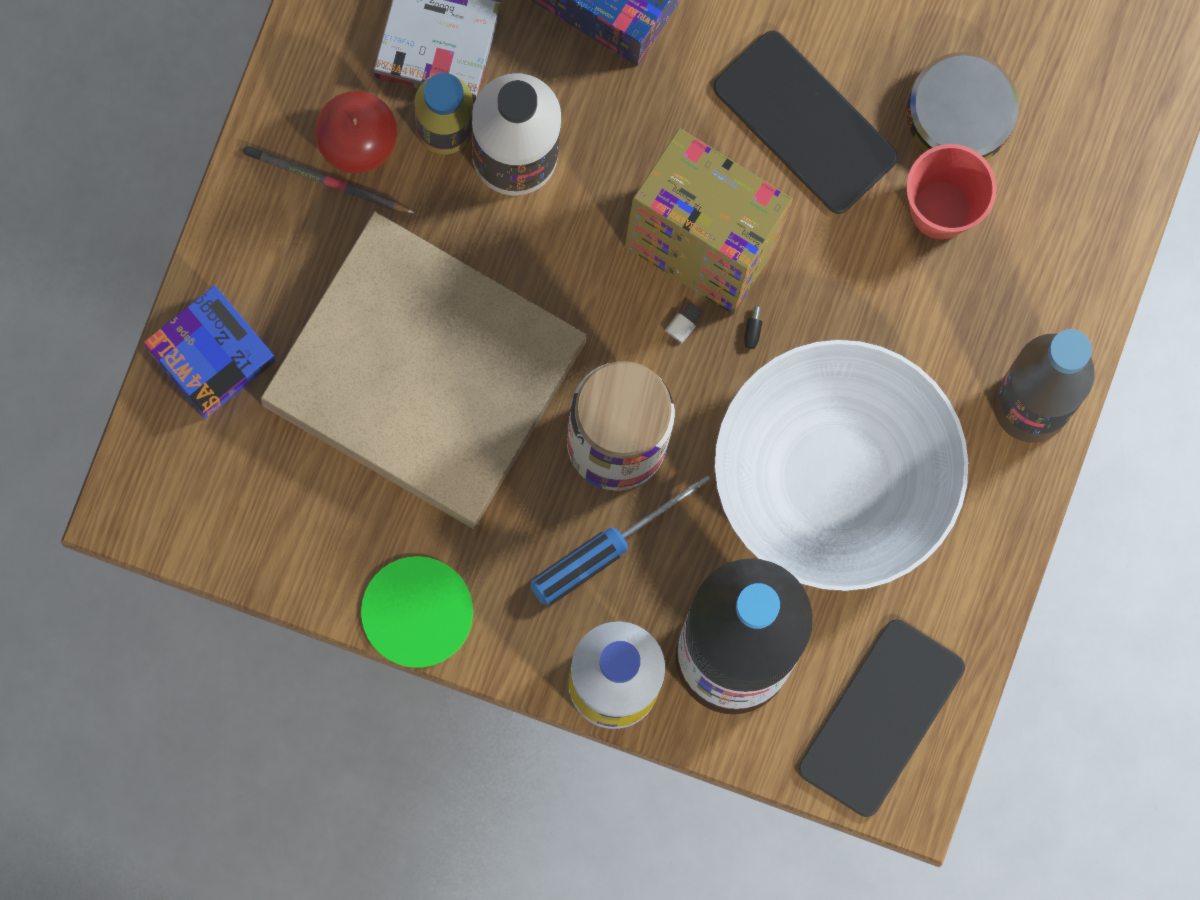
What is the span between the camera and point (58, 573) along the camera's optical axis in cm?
439.7

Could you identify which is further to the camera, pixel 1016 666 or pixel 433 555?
pixel 1016 666

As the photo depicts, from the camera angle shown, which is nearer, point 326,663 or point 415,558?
point 415,558

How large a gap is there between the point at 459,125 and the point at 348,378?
212 mm

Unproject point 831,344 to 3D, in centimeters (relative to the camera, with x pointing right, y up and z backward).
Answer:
(17.7, 8.1, -345.4)

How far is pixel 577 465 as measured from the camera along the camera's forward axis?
136.51 inches

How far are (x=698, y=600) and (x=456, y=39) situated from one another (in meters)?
0.544

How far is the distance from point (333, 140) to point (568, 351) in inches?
9.58

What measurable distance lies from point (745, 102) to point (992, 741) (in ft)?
3.463

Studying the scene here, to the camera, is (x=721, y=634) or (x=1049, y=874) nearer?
(x=721, y=634)

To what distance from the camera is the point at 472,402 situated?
11.373 ft

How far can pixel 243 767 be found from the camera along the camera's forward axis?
4.371 m

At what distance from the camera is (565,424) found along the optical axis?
3.503m

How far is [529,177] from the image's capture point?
347.7cm

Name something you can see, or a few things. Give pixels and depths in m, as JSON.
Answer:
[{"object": "plug", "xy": [753, 329], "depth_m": 3.507}]

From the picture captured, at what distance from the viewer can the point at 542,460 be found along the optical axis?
349.8 centimetres

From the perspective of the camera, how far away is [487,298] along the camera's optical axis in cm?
348.0

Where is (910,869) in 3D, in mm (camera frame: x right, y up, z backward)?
(301, -406, -4374)
